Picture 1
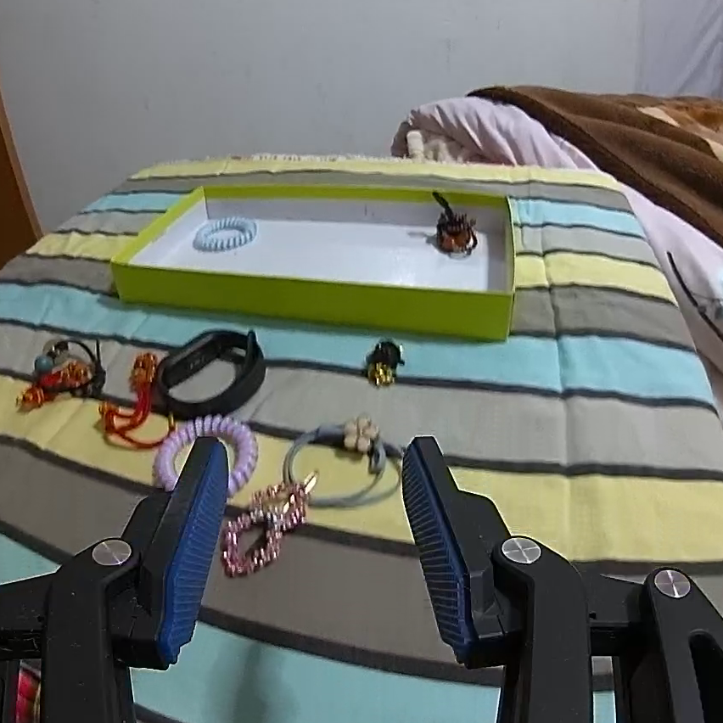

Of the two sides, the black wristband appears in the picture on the left.
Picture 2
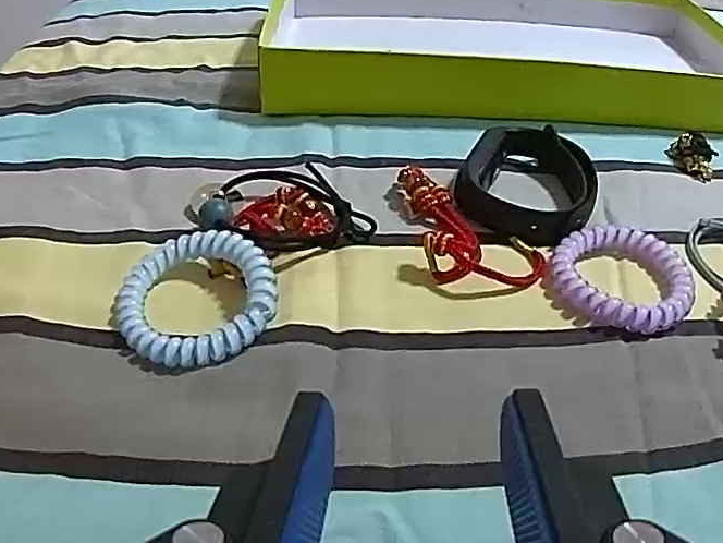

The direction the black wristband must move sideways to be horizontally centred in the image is left.
